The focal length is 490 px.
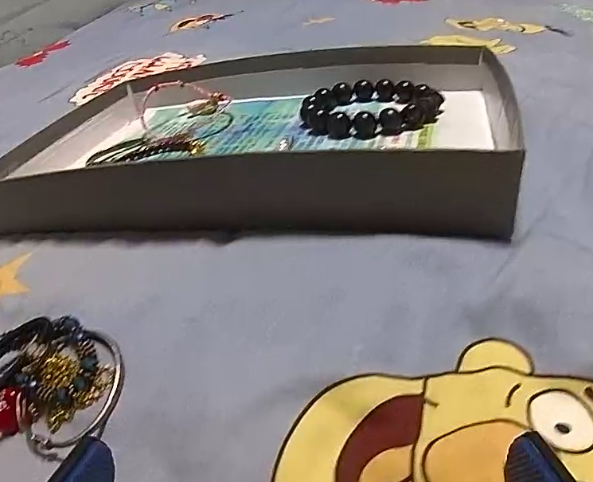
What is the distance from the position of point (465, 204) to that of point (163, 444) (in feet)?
0.432

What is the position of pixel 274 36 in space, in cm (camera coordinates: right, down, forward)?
(-2.9, -26.2, 58.7)

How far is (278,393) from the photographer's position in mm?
140

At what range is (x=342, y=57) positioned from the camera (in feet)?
1.108

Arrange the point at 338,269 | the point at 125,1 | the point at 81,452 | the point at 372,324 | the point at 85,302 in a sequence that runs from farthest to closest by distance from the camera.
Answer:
the point at 125,1 → the point at 85,302 → the point at 338,269 → the point at 372,324 → the point at 81,452

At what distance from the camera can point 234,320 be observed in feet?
0.546

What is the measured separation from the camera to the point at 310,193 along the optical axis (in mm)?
187

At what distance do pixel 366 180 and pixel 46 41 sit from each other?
973 mm

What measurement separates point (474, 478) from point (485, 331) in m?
0.049

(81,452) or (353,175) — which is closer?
(81,452)

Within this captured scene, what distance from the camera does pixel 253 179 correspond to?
190mm

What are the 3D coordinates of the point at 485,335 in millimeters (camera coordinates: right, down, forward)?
(58, 28, 142)

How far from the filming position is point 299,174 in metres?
0.183

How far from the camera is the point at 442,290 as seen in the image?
6.18 inches

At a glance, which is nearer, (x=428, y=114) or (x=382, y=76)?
(x=428, y=114)

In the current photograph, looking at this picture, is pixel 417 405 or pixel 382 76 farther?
pixel 382 76

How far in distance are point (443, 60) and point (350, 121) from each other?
99mm

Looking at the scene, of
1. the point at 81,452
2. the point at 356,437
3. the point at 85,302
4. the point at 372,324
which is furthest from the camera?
the point at 85,302

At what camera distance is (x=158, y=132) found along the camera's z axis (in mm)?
353

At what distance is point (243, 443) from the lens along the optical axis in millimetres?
131

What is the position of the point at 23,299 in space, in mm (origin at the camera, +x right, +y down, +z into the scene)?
(-130, 24, 206)

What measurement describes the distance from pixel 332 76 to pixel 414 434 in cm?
28.3

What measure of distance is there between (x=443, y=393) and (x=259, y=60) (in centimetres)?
29.7
